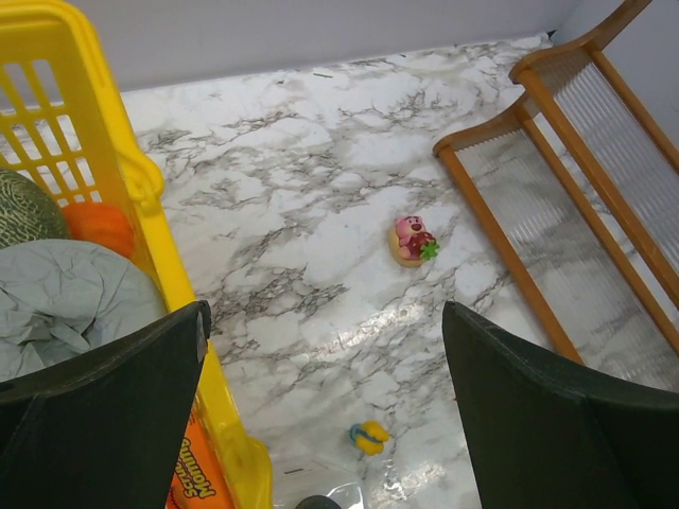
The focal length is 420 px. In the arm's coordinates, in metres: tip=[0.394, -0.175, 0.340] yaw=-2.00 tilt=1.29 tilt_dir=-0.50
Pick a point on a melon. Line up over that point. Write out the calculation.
Melon: pixel (29, 214)
Where the gripper would land: (263, 396)
Offset right in the image ≈ -0.183 m
Offset up in the image ≈ 0.103 m
Image right, in the arm's axes = (cos(yaw), sin(yaw)) = (cos(-2.00), sin(-2.00)) = (-0.416, -0.909)
Image up, in the arm's axes = (-sin(yaw), cos(yaw)) = (0.909, -0.416)
Move = offset right × image right + offset up × image up = -0.183 × (-0.416, -0.909) + 0.103 × (0.909, -0.416) = (0.170, 0.123) m
Target = tip + move = (0.394, -0.175) + (0.170, 0.123) = (0.564, -0.052) m
Distance to move = √(0.170² + 0.123²) = 0.210 m
Already lined up (within 0.02 m)? 0.210 ≥ 0.02, so no
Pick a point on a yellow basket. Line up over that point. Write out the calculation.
Yellow basket: pixel (50, 50)
Where the gripper would land: (263, 396)
Offset right in the image ≈ -0.169 m
Offset up in the image ≈ 0.191 m
Image right, in the arm's axes = (cos(yaw), sin(yaw)) = (cos(-2.00), sin(-2.00)) = (-0.416, -0.909)
Image up, in the arm's axes = (-sin(yaw), cos(yaw)) = (0.909, -0.416)
Move = offset right × image right + offset up × image up = -0.169 × (-0.416, -0.909) + 0.191 × (0.909, -0.416) = (0.244, 0.074) m
Target = tip + move = (0.394, -0.175) + (0.244, 0.074) = (0.638, -0.101) m
Distance to move = √(0.244² + 0.074²) = 0.255 m
Already lined up (within 0.02 m)? 0.255 ≥ 0.02, so no
